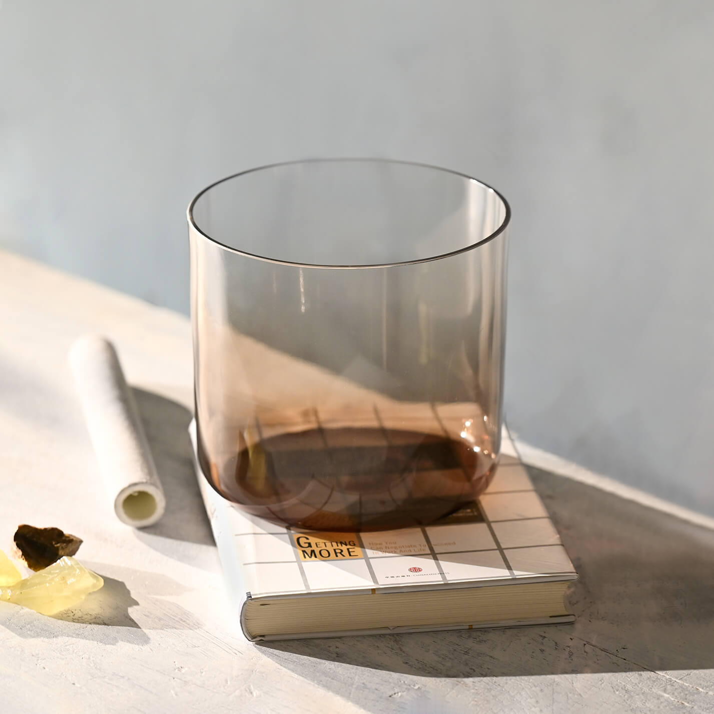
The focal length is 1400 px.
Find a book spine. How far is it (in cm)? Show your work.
Pixel: (222, 539)
Edge pixels: (190, 423), (250, 640)
Apparent span = sqrt((250 - 190)**2 + (640 - 423)**2) = 225 px
Physical span ~ 10.3 cm
Distance from the camera = focal length * physical span / apparent span = 1400 * 10.3 / 225 = 64.1 cm
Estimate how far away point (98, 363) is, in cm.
80.0
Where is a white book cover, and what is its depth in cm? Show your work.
Pixel: (396, 552)
Edge pixels: (222, 558), (562, 543)
Apparent span = sqrt((562 - 222)**2 + (558 - 543)**2) = 340 px
Physical span ~ 15.1 cm
Distance from the camera = focal length * physical span / apparent span = 1400 * 15.1 / 340 = 62.2 cm
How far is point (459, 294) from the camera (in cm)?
60.8
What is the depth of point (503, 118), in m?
0.74
